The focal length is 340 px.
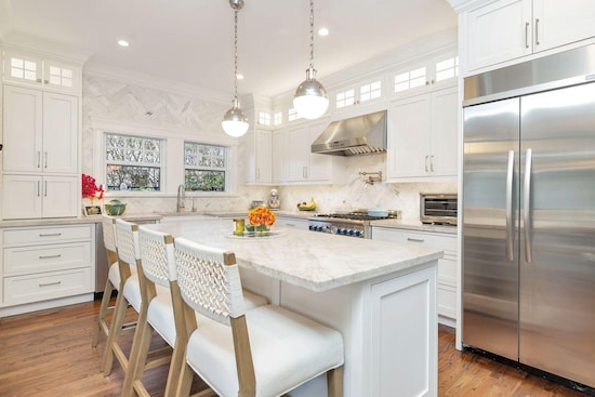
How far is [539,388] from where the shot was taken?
2009 mm

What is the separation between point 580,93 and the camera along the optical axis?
1.89 metres

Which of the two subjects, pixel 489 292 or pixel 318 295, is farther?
pixel 489 292

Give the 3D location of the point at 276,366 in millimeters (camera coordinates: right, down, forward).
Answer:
(-72, 588, 1200)

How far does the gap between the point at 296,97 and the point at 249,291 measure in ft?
4.06

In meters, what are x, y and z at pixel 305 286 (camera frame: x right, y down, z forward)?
(0.03, 0.30, 1.18)

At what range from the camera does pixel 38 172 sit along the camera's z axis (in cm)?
363

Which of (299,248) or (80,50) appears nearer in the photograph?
(299,248)

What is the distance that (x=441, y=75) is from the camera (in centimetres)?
318

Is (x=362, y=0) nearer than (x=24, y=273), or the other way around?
(x=362, y=0)

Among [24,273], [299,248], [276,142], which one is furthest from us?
[276,142]

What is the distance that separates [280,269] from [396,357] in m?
0.69

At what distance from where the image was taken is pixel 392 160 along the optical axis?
363 cm

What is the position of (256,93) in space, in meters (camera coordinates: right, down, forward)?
(-0.61, -1.59, 5.18)

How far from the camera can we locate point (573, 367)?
194 centimetres

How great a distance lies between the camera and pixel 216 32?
324 centimetres

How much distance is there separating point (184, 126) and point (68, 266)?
231cm

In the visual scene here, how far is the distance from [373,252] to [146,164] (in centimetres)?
400

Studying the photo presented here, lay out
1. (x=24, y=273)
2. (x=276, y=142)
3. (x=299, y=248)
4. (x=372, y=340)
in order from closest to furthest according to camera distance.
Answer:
(x=372, y=340)
(x=299, y=248)
(x=24, y=273)
(x=276, y=142)

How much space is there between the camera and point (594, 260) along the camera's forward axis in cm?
185

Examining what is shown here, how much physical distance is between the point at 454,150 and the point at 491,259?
3.78ft

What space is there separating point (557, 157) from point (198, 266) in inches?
83.3

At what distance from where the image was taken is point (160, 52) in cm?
375
